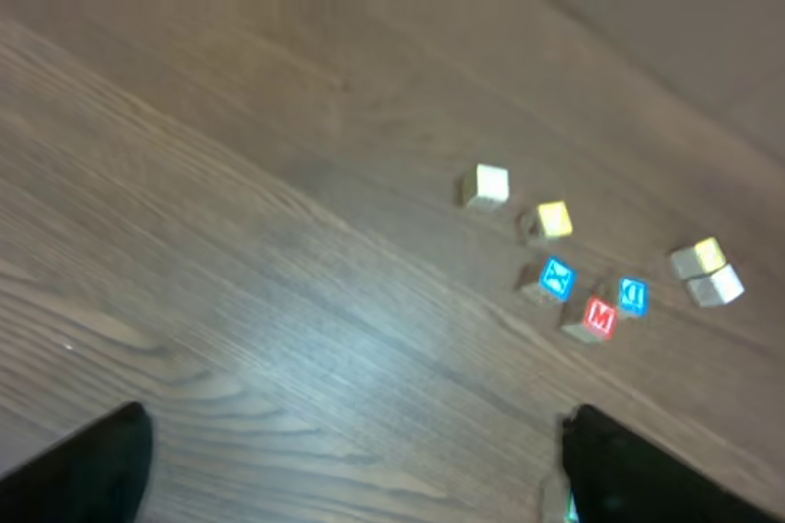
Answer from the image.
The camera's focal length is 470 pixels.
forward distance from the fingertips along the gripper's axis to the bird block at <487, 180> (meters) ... 0.338
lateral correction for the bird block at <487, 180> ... right
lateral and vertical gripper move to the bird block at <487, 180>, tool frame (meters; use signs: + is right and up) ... (0.117, -0.047)
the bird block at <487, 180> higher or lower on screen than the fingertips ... higher
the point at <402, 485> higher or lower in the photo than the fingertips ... lower
